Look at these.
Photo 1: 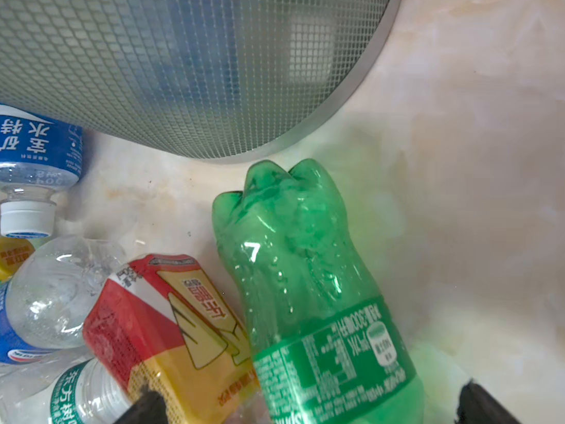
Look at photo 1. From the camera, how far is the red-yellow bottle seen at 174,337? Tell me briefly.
Approximately 6.4 in.
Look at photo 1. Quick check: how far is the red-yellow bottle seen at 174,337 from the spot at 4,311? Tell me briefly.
Around 4.9 in, point to point.
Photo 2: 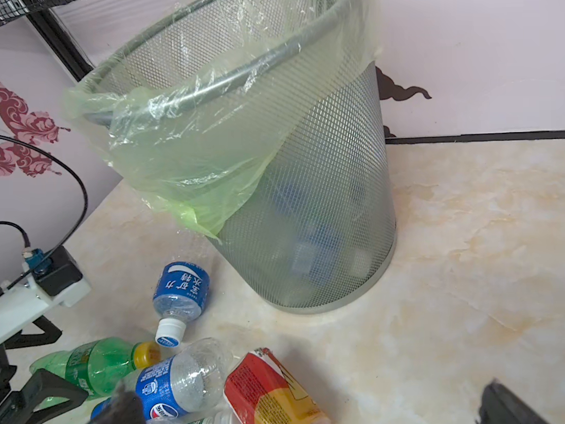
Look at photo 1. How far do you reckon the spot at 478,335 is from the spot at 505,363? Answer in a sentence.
The distance is about 0.5 in.
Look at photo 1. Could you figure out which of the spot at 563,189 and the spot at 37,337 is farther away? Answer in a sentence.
That would be the spot at 37,337.
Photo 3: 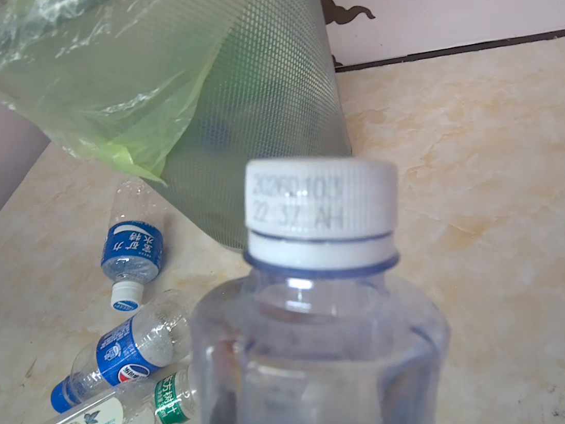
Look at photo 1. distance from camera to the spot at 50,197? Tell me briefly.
Somewhere near 11.0 in.
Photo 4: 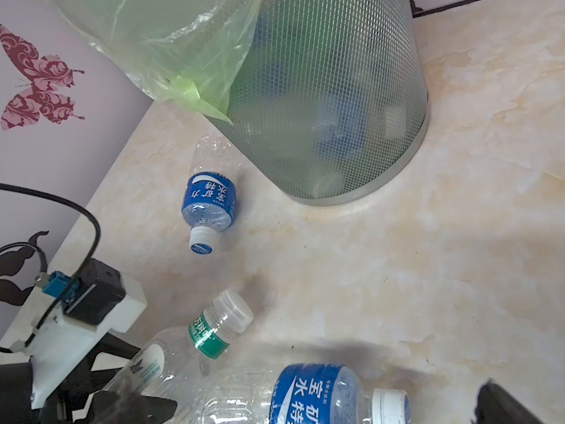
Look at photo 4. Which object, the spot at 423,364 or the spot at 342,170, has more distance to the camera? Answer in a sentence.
The farther one is the spot at 342,170.
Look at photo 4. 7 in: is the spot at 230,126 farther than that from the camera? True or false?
True.
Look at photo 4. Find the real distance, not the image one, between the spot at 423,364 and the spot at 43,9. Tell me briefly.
34.7 in or so.
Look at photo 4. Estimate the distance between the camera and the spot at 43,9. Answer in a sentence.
It's about 28.3 in away.
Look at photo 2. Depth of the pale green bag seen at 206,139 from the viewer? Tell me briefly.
Roughly 8.5 in.
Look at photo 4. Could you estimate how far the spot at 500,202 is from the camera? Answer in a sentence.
That's 11.2 in.
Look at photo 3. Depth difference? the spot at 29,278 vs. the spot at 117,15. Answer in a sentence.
The spot at 29,278 is 14.3 in farther back.
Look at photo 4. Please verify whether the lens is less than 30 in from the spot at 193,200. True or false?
True.
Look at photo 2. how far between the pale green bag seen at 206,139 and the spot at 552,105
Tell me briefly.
Estimated: 19.4 in.
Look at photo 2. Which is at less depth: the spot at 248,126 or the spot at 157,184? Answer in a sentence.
The spot at 248,126 sits closer.
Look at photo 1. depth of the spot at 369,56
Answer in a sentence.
I'd estimate 7.1 in.
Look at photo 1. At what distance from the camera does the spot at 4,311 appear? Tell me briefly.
8.5 in, roughly.
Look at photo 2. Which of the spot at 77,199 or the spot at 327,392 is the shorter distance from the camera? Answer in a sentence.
It's the spot at 327,392.
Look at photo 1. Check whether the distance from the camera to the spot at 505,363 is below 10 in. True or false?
True.
